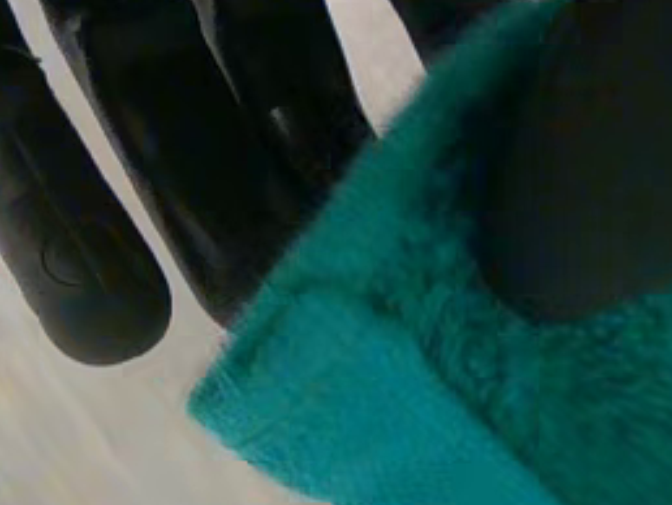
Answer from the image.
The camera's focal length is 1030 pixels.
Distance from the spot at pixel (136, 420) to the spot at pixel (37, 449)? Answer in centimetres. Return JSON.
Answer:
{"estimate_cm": 6.9}
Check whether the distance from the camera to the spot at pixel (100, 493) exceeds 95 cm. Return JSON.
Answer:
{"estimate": false}
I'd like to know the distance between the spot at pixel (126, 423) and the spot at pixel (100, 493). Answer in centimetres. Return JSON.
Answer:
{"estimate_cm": 4.6}
